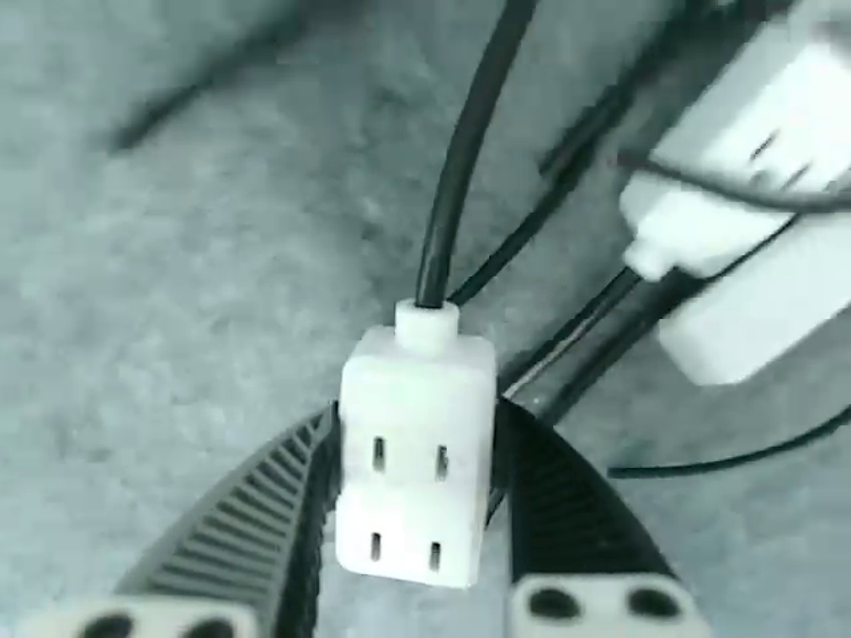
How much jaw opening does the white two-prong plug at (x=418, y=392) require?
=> Around 28 mm
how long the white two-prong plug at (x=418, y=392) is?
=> Around 55 mm
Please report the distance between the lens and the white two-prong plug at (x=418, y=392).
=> Around 111 mm
